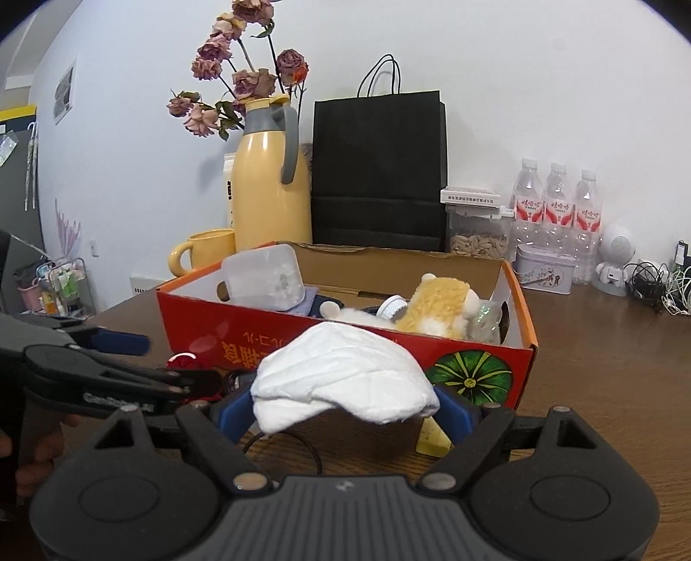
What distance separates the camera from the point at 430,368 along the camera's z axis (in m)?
0.199

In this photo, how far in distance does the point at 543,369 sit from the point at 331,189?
1.599 ft

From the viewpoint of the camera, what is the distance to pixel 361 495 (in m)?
0.053

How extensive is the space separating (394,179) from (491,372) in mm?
444

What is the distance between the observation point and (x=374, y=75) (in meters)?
0.552

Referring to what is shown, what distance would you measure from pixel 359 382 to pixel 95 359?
0.135 meters

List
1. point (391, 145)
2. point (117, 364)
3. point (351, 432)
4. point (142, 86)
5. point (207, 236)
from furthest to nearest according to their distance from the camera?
point (142, 86)
point (207, 236)
point (391, 145)
point (351, 432)
point (117, 364)

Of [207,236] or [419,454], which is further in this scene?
[207,236]

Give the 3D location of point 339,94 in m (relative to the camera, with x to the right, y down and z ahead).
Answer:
(-0.014, -0.491, 0.604)

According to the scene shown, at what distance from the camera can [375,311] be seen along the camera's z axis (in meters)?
0.354

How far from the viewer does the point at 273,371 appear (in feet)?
0.404

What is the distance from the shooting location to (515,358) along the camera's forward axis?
17.5 centimetres

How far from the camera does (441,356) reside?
0.631 ft

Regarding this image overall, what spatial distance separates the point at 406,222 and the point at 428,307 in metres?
0.359

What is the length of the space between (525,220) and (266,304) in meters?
0.489

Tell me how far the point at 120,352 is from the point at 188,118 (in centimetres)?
52.3

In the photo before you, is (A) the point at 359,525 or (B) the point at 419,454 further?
(B) the point at 419,454

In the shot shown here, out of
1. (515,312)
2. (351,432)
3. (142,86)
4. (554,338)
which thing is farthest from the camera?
(142,86)

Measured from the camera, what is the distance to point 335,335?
13.4 cm

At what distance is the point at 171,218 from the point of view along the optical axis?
0.950m

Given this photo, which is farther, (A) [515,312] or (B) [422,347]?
(A) [515,312]

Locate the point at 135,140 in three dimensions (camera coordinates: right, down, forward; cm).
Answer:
(-80.3, -65.7, 90.0)

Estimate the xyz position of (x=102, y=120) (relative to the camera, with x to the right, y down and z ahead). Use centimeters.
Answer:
(-112.6, -88.3, 95.3)
